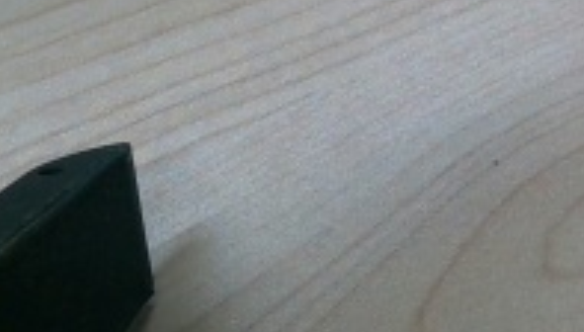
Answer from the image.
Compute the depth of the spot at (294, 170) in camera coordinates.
5.0 in
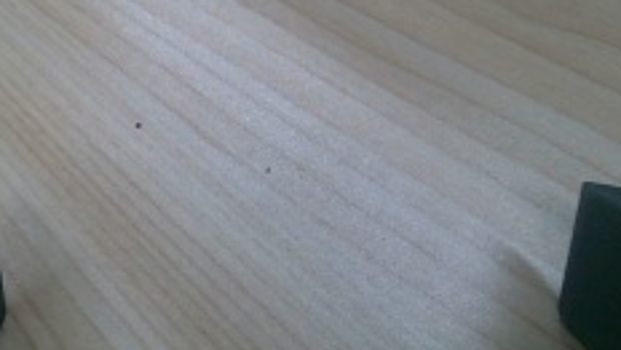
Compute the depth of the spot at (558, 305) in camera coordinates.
4.6 in
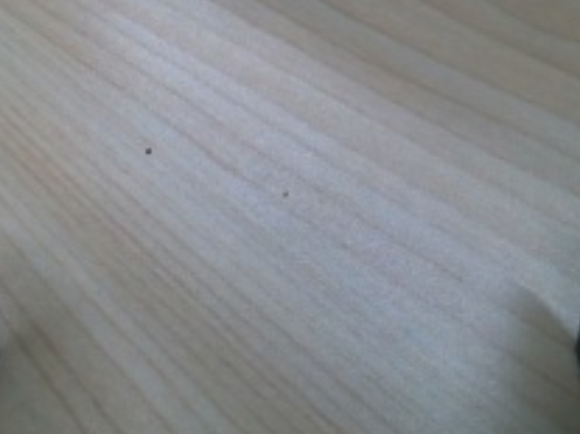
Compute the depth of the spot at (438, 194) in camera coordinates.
5.0 in
